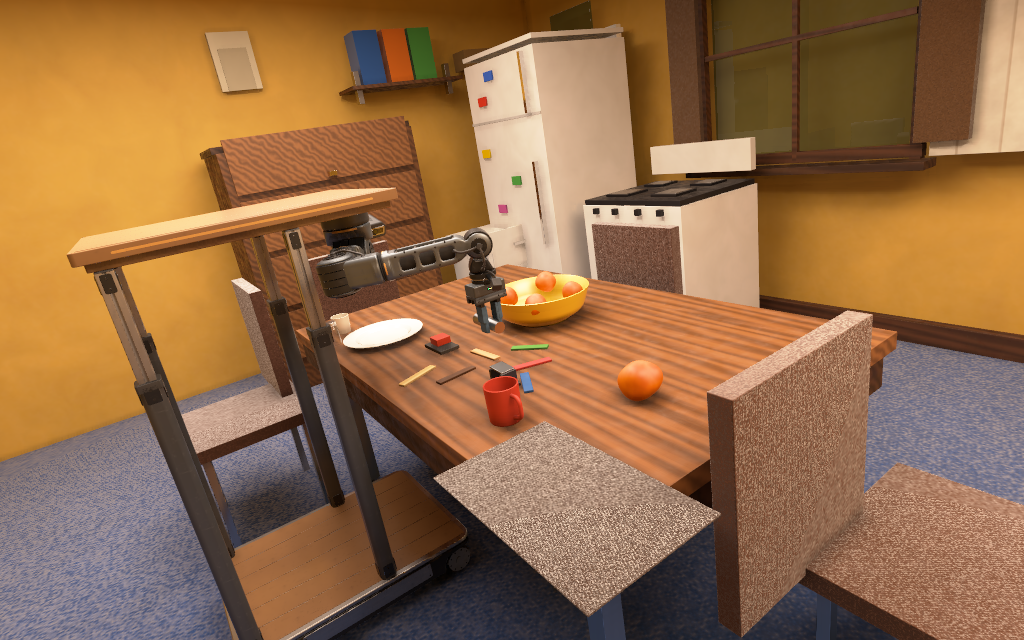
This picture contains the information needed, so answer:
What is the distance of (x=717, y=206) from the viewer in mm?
3087

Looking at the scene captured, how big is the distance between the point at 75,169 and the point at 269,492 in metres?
2.411

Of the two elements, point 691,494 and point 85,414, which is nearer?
point 691,494

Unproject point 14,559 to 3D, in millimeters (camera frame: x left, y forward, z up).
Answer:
(2167, 2438, -1043)

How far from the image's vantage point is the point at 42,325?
135.10 inches

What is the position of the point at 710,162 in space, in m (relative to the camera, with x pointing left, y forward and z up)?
(-1.211, 3.415, 0.961)

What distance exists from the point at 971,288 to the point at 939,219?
0.388 metres

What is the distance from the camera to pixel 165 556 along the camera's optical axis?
229.0cm

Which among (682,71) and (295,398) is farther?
(682,71)

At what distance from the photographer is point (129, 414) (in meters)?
3.774

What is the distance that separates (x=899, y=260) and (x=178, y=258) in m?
4.451

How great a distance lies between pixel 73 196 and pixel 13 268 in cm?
53.6

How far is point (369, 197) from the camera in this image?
1.512 metres

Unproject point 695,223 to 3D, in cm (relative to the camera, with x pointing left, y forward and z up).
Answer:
(-98.6, 300.7, 51.8)

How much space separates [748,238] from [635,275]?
1.246 meters

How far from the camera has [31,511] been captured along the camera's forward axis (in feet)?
9.205

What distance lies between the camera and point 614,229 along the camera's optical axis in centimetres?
246.2

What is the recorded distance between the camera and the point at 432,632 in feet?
5.656

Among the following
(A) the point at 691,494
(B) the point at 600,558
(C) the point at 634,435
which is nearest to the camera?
(B) the point at 600,558

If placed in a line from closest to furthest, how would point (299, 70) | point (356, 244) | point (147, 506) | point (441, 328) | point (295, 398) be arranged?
point (356, 244), point (441, 328), point (295, 398), point (147, 506), point (299, 70)

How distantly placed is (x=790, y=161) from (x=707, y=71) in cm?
80.2

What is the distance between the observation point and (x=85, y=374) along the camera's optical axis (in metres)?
3.597

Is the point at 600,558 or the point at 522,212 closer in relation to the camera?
the point at 600,558
